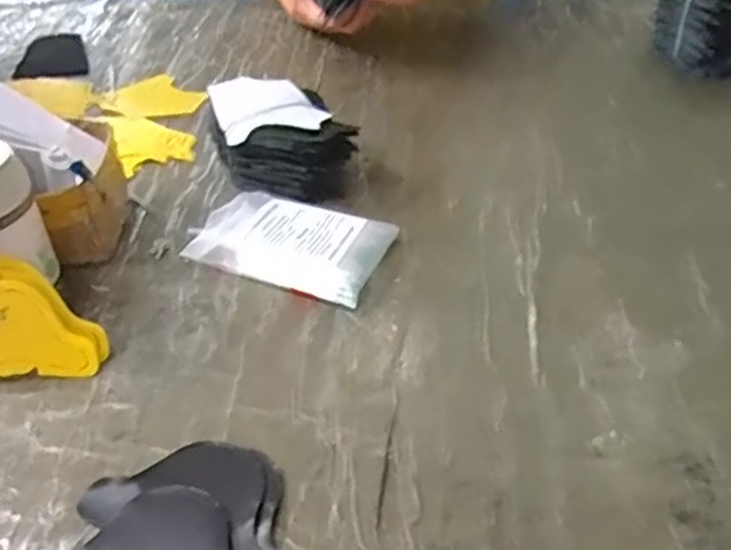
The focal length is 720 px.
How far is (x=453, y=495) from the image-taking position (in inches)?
19.06

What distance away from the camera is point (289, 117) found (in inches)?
28.13

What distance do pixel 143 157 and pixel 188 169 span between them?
54 mm

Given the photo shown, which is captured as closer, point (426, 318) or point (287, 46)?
point (426, 318)

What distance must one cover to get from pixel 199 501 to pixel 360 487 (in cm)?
10.9

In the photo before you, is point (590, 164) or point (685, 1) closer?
point (590, 164)

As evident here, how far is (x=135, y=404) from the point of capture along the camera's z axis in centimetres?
54.6

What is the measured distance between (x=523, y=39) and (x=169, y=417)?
29.01 inches

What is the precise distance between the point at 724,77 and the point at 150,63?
0.730 metres

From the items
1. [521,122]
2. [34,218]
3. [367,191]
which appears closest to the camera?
[34,218]

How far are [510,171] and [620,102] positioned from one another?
20.3 cm

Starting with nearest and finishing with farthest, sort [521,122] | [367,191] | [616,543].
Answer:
[616,543]
[367,191]
[521,122]

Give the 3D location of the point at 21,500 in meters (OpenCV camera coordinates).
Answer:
(-0.238, 0.156, 0.481)

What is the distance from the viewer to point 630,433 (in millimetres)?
522

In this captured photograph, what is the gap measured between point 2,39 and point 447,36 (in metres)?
0.648

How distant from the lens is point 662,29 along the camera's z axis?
93.1 cm

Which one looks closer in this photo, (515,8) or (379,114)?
(379,114)

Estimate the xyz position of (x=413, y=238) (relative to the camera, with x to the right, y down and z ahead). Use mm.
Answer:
(46, -35, 701)

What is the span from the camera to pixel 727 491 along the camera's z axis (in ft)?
1.599

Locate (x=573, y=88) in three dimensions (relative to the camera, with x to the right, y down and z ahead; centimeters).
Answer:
(25.5, -22.9, 90.8)

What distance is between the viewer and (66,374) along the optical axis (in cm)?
56.3

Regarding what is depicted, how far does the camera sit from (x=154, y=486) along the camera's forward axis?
1.574ft

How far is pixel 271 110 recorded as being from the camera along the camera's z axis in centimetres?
72.7
